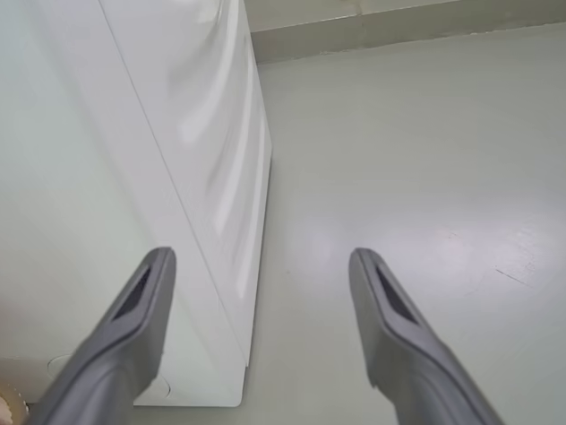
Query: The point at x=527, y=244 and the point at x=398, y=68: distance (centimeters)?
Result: 46.2 cm
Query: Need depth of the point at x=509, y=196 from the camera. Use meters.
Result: 0.589 m
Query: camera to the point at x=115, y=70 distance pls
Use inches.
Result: 8.4 in
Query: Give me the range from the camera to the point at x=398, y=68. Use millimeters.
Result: 863 mm
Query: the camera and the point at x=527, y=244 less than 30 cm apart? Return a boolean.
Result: false
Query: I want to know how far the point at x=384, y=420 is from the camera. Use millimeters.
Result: 414 mm
